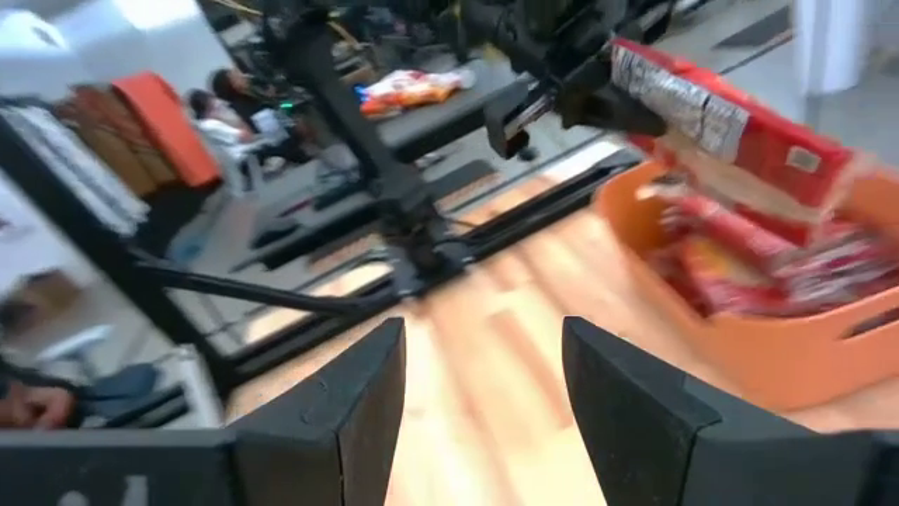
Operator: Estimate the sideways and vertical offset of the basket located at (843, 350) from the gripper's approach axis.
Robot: Move 26 cm to the right and 11 cm down.
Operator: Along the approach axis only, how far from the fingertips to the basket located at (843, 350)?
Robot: Around 17 cm to go.
